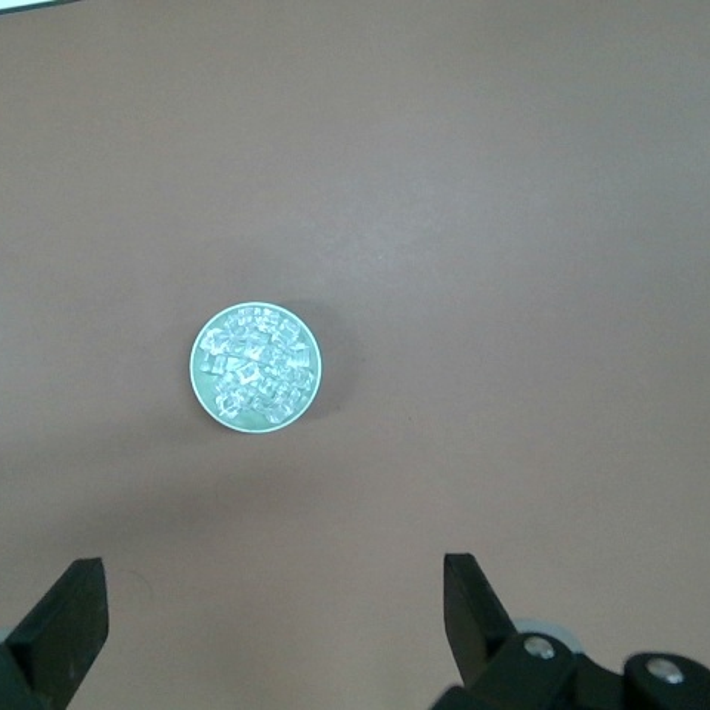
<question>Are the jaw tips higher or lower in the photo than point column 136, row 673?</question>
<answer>higher</answer>
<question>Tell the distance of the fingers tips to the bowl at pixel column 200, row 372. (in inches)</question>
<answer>17.7in</answer>
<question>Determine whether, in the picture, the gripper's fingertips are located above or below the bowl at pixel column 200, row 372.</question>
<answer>below</answer>
